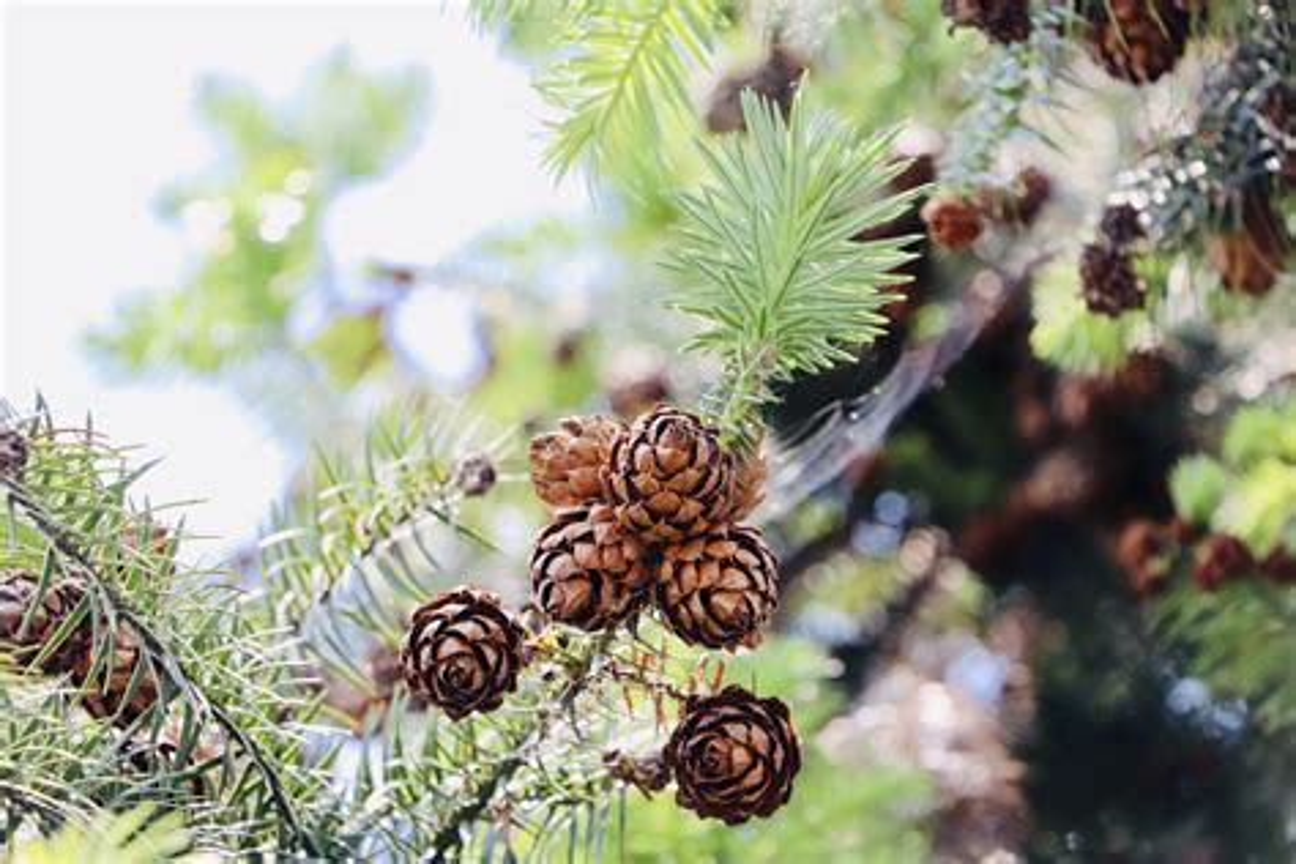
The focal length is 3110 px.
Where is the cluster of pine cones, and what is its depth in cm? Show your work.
Location: (622, 567)
Edge pixels: (545, 436), (753, 813)
Apparent size = √((753 − 545)² + (813 − 436)²) = 431 px
Real size ≈ 10.3 cm
Depth = focal length × real size / apparent size = 3110 × 10.3 / 431 = 74.3 cm
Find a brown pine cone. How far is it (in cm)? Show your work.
Location: (734, 756)
Edge pixels: (706, 816), (758, 698)
Apparent size = √((758 − 706)² + (816 − 698)²) = 129 px
Real size ≈ 3.1 cm
Depth = focal length × real size / apparent size = 3110 × 3.1 / 129 = 74.7 cm
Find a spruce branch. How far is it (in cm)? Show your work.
Location: (786, 250)
Edge pixels: (734, 436), (824, 116)
Apparent size = √((824 − 734)² + (436 − 116)²) = 332 px
Real size ≈ 8.1 cm
Depth = focal length × real size / apparent size = 3110 × 8.1 / 332 = 75.9 cm
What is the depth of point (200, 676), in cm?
75.5
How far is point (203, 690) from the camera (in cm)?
75.4
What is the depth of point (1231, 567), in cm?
106.4
